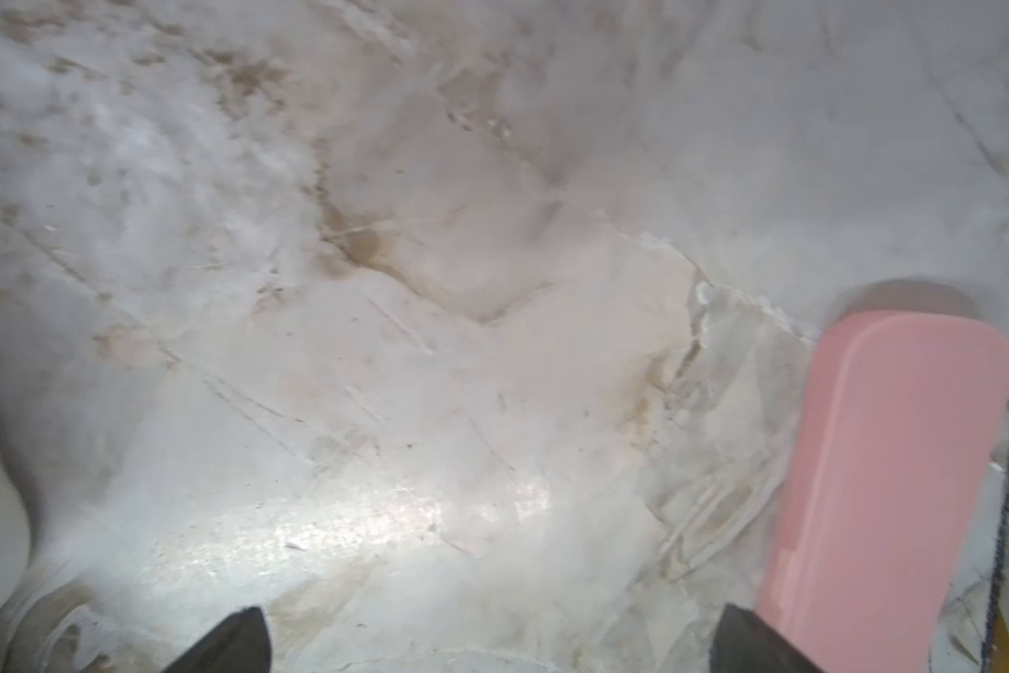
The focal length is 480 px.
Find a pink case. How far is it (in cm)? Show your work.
Pixel: (909, 376)
Opposite edges: (788, 477), (963, 533)
Size in pixels = √((963 − 788)² + (533 − 477)²) = 184 px
Actual size ≈ 7.7 cm
Distance = focal length × actual size / size in pixels = 480 × 7.7 / 184 = 20.1 cm
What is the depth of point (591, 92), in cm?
16.8
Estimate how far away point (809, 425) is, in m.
0.198
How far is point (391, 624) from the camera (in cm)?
20.9
